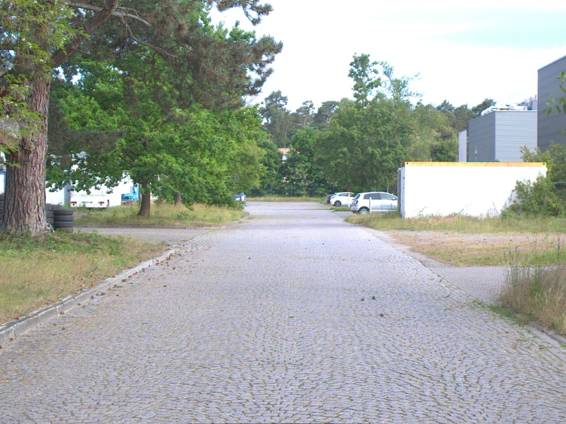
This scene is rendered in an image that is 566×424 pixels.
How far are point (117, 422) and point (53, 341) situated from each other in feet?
17.3

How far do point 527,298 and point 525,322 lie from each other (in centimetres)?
94

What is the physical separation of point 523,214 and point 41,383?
42204mm

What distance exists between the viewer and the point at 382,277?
22628mm

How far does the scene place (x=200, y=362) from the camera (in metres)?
11.3

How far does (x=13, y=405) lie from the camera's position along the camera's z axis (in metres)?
9.10

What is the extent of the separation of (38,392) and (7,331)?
3.52 m

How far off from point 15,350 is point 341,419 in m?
5.26

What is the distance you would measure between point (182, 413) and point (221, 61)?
22736mm

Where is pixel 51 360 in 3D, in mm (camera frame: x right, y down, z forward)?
(-2249, 1429, 11745)

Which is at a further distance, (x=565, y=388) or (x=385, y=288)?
(x=385, y=288)

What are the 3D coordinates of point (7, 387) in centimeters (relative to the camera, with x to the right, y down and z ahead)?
(-234, 148, 1028)

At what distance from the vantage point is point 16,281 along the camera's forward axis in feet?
54.1

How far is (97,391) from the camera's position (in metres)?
9.77

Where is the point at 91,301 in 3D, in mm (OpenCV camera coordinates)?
(-2780, 1298, 17608)

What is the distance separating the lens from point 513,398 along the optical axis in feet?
31.9

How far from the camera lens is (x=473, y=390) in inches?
391

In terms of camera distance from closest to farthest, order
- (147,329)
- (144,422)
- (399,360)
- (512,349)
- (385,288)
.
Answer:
(144,422)
(399,360)
(512,349)
(147,329)
(385,288)

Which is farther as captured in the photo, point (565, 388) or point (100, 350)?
point (100, 350)

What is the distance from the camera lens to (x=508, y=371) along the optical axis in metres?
11.1

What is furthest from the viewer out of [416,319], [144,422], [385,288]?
[385,288]

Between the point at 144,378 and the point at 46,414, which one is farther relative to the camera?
the point at 144,378

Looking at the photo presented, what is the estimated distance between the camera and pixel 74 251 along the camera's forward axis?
24.6m
